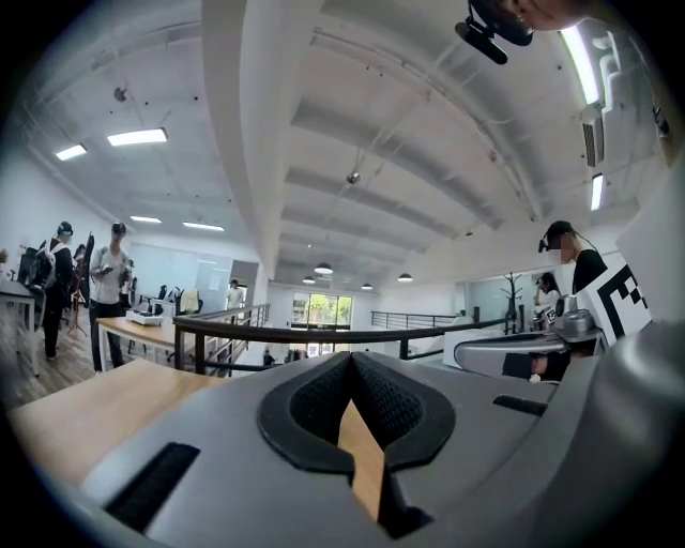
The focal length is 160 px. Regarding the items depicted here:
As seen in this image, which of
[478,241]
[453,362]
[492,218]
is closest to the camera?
[453,362]

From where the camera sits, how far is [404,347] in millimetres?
1211

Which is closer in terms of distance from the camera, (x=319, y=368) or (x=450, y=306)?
(x=319, y=368)

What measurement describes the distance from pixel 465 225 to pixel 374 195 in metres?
3.135

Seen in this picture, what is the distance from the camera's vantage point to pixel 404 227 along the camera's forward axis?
485.1 cm

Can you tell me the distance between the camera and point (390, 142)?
2.196 m

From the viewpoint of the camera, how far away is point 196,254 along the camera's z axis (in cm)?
393.7

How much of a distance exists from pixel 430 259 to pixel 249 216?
5931 mm

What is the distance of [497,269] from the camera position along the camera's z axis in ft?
12.343

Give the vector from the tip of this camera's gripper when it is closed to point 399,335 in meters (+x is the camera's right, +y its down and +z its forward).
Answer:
(0.398, 0.431, 1.065)

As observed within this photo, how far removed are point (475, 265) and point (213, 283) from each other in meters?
8.107

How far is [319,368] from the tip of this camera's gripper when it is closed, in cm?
3.8

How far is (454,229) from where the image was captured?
4.738 meters

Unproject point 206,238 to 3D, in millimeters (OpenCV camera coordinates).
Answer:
(-4589, -1137, 4234)

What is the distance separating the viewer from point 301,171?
305.2 cm

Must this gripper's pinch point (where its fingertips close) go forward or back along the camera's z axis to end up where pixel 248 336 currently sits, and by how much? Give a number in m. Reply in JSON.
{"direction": "forward", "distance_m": 0.670}

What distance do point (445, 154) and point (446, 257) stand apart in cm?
382.5

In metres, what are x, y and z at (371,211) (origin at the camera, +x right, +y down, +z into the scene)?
(0.671, -1.673, 4.204)

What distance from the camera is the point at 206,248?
413.2 centimetres

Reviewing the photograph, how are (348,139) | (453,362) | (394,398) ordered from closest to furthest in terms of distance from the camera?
1. (394,398)
2. (453,362)
3. (348,139)

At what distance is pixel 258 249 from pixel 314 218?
2.133 metres

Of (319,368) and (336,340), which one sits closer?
(319,368)

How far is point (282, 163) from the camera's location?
101.89 inches

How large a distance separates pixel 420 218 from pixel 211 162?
17.111 ft

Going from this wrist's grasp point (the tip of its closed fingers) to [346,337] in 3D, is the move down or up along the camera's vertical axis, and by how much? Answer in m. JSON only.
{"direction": "down", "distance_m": 0.364}

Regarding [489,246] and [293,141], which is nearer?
[293,141]

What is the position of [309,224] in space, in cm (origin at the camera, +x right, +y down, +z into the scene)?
(-111.2, -145.9, 465.5)
